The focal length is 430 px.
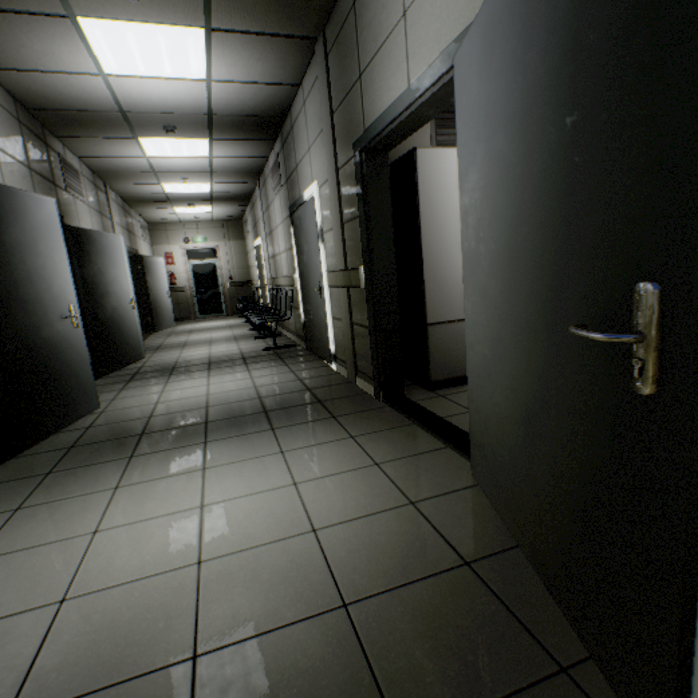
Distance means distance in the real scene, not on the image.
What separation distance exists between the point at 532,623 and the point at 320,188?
176 inches

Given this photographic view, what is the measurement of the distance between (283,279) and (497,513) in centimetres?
675

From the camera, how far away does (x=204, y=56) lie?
13.9ft

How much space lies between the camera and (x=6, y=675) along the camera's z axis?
1.39 metres

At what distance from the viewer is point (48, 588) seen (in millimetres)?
1792

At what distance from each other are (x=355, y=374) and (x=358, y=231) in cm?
145

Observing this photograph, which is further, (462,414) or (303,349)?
(303,349)

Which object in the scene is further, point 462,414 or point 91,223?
point 91,223

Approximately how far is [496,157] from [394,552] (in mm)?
1591

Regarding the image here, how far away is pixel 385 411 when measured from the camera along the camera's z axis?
3533mm

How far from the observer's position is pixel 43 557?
2014 mm

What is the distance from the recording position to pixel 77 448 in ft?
11.3

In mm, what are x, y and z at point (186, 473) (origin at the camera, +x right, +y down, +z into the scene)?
(-1018, 791, 2752)

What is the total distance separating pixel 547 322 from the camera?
1.25 m

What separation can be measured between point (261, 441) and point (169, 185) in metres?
8.12

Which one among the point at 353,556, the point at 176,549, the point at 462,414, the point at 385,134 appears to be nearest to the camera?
the point at 353,556

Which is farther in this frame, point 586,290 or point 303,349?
point 303,349

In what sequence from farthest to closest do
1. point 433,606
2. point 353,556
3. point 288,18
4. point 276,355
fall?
point 276,355, point 288,18, point 353,556, point 433,606

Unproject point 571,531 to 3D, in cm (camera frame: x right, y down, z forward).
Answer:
(65, 53, 121)

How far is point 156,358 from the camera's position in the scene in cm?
753

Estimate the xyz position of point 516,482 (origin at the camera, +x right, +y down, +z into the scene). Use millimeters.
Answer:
(652, 521, 1621)

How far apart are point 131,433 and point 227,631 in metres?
2.61

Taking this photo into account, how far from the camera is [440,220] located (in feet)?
12.2
